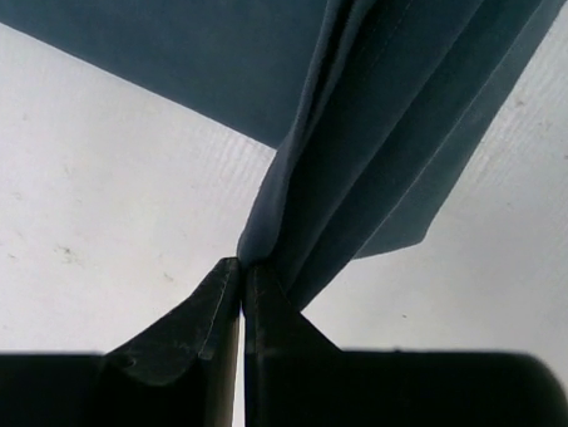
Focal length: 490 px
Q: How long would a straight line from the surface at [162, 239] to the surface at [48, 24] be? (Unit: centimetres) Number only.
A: 14.1
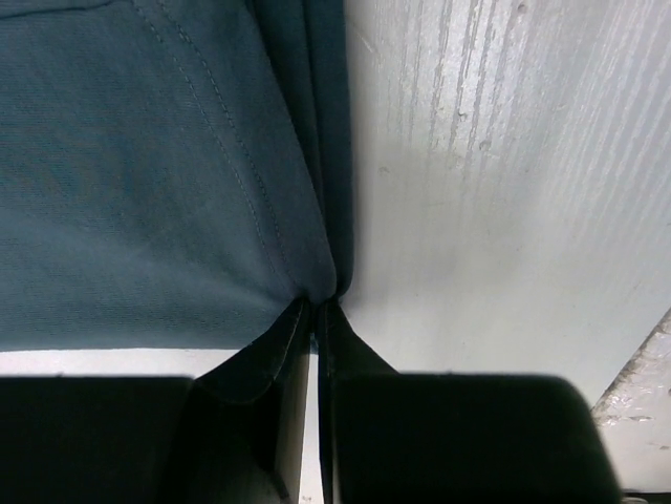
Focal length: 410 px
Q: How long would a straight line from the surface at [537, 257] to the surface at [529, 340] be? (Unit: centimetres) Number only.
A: 4.3
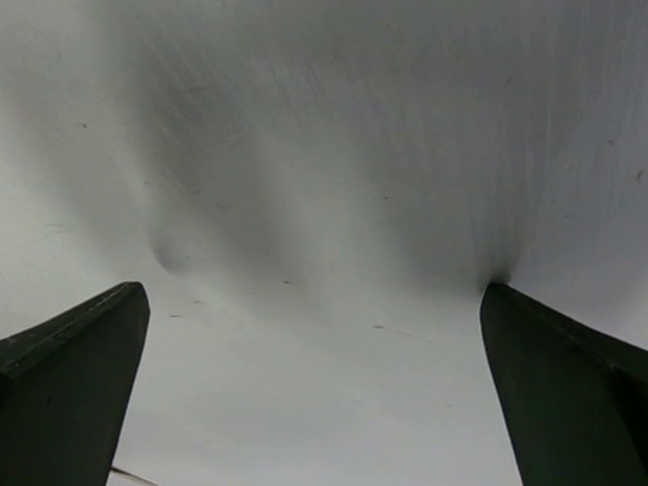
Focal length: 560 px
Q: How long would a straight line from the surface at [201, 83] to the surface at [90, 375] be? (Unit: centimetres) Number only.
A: 6.2
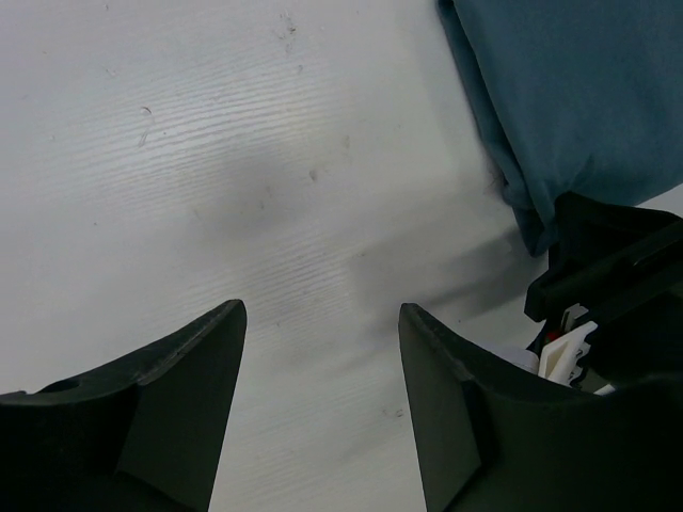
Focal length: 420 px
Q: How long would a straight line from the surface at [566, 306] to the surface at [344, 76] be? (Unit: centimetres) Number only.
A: 18.2
